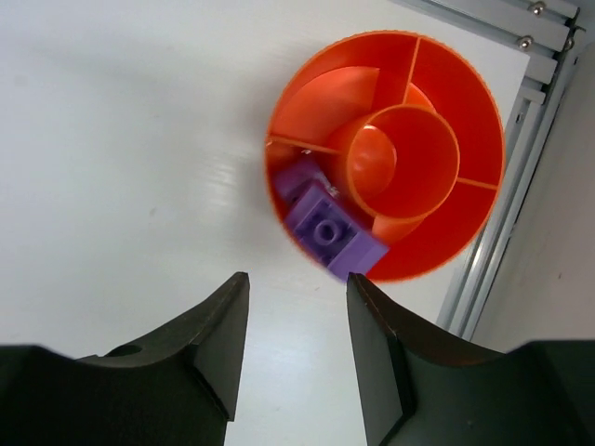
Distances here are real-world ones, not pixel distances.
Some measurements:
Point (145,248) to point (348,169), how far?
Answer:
approx 0.196 m
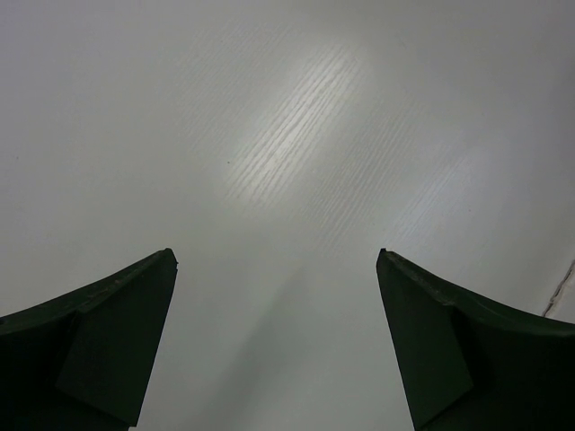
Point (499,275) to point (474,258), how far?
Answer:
approx 0.030 m
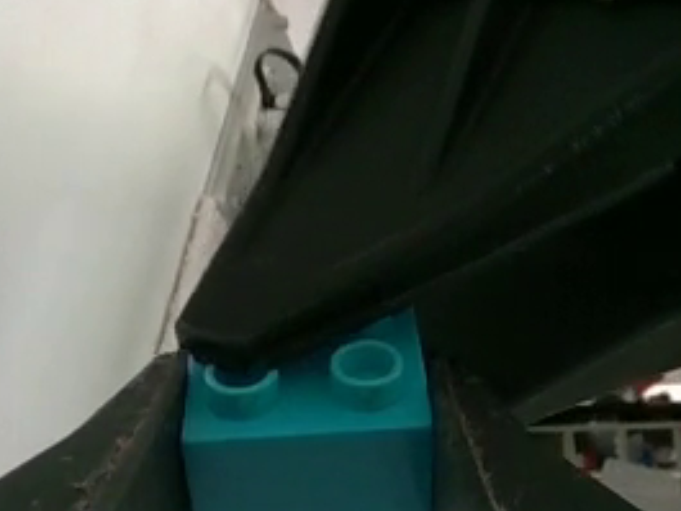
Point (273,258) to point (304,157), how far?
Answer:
approx 0.019 m
